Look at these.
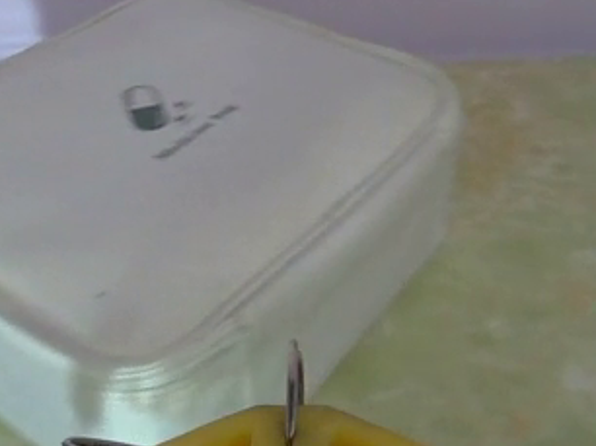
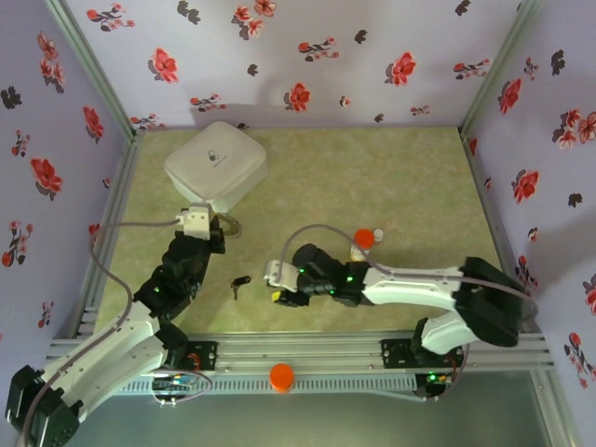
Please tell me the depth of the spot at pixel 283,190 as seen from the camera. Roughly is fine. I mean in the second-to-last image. 33 centimetres
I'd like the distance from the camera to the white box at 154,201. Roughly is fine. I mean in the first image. 32 centimetres
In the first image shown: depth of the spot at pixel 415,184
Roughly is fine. 36 centimetres
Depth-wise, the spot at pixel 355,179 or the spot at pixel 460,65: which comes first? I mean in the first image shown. the spot at pixel 355,179
